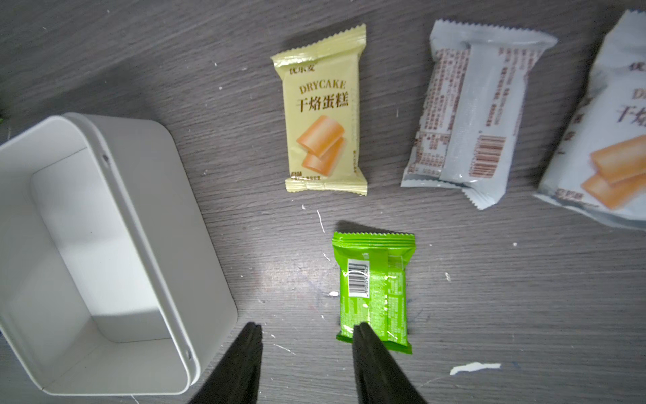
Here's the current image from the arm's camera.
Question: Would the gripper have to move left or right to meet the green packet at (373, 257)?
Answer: Right

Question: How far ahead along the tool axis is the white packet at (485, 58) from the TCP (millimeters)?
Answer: 67mm

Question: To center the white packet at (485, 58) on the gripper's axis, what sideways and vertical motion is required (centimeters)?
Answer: 8.3cm right, then 9.8cm up

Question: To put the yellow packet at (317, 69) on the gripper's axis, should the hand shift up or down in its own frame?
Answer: Up

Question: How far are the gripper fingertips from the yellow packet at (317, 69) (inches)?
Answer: 5.0in

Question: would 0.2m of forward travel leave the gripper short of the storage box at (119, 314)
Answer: No

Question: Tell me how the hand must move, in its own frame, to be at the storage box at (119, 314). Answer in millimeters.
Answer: 201mm left, then 112mm down, then 96mm forward

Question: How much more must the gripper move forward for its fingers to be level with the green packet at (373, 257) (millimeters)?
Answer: 60mm

